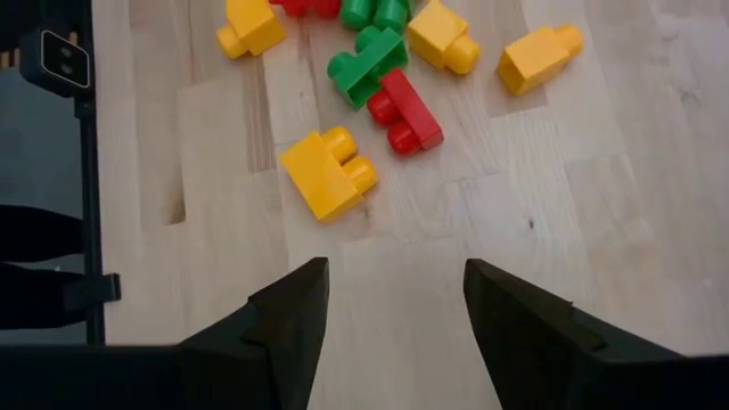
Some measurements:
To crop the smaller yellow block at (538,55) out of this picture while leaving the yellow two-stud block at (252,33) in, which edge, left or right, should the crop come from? Right.
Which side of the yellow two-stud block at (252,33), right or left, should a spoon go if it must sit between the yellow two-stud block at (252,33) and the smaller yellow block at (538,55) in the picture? Right.
